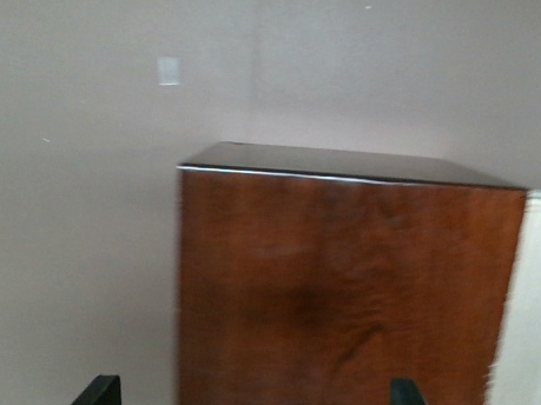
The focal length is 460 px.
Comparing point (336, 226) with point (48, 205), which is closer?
point (336, 226)

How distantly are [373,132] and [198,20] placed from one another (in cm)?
23.0

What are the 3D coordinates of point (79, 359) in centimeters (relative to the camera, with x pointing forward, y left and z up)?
(59.5, 24.9, -20.6)

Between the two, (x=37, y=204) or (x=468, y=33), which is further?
(x=37, y=204)

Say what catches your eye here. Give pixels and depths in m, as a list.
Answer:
- box (340, 318): 0.348 m

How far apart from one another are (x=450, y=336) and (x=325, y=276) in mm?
112

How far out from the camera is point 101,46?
51.3 centimetres

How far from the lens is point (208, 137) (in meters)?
0.53

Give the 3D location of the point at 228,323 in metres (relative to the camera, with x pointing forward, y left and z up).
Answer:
(0.351, 0.033, -0.093)

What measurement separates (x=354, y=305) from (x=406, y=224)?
74 millimetres

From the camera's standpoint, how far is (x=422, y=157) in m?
0.52

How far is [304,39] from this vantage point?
0.51 meters

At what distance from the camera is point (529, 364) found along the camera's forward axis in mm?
464

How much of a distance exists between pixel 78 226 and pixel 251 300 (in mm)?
306

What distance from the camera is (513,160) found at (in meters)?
0.53

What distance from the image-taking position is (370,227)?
13.10 inches

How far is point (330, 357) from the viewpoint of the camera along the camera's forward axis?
1.166 ft

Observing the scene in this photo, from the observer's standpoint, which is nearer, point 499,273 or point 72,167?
point 499,273
